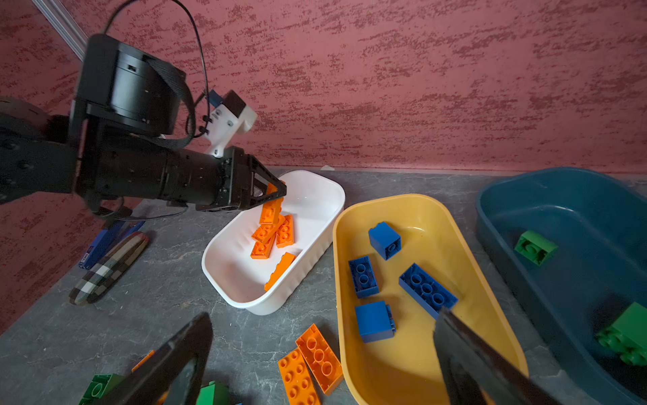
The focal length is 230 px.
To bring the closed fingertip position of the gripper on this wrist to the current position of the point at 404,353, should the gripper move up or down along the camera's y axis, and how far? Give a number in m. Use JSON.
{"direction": "down", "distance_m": 0.125}

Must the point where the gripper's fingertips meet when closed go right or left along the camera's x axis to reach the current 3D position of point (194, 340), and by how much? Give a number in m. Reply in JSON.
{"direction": "left", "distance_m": 0.046}

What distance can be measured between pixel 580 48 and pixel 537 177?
160 millimetres

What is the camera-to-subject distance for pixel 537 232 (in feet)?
1.056

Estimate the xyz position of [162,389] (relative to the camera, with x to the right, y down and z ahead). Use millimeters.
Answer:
(-48, 55, 69)

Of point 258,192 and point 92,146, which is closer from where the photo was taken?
point 92,146

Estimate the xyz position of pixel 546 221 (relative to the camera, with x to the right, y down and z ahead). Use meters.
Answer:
(0.328, 0.034, 0.328)

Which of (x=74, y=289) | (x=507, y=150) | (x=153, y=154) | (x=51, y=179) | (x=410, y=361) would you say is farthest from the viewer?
(x=74, y=289)

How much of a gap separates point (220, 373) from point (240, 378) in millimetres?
33

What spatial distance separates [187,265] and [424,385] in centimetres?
44.0

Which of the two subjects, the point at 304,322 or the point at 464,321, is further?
the point at 304,322

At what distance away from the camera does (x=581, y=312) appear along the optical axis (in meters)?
0.254

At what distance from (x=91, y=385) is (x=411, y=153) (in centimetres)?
61.8

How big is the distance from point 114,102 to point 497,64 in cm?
46.4

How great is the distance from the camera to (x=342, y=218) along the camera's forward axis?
357mm

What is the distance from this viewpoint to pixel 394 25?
338 mm

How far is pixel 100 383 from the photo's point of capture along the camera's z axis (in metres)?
0.302

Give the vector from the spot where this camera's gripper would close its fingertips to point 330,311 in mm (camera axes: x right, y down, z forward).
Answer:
(17, 105, 235)

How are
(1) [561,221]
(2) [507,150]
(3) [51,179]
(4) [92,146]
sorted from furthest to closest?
(2) [507,150], (1) [561,221], (4) [92,146], (3) [51,179]

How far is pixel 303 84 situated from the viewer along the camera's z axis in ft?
1.481

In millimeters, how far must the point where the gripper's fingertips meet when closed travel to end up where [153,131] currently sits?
211

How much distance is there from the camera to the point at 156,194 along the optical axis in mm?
224

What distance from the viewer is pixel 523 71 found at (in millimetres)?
326

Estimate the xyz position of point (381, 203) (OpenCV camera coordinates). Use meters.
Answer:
(0.097, 0.009, 0.357)

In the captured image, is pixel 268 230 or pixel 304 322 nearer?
pixel 304 322

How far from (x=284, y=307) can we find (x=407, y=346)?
178mm

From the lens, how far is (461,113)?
0.393m
